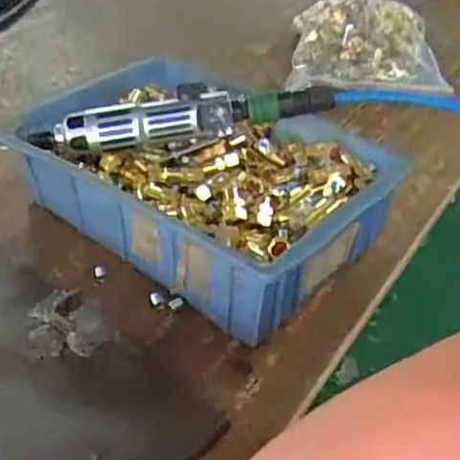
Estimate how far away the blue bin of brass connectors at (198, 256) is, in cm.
62.2
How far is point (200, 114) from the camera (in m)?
0.589
